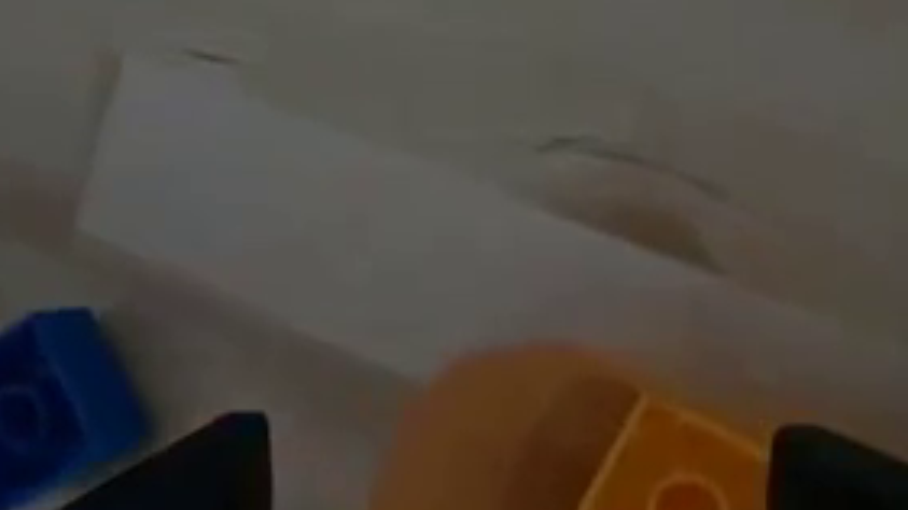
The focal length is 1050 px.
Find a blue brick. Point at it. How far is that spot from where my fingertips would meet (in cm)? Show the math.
Where the fingertips would meet: at (533, 450), depth ≈ 10.9 cm
Blue brick: at (40, 411), depth ≈ 21.3 cm
Ahead = object depth - fingertip depth = 21.3 - 10.9 = 10.4 cm
Right of the fingertips ≈ -9.0 cm
Down from the fingertips ≈ 1.0 cm
Distance = sqrt(ahead^2 + right^2 + down^2) = sqrt(10.4^2 + (-9.0)^2 + 1.0^2) = 13.8 cm
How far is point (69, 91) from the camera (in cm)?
22.9
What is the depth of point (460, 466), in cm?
20.6
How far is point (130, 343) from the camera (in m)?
0.226
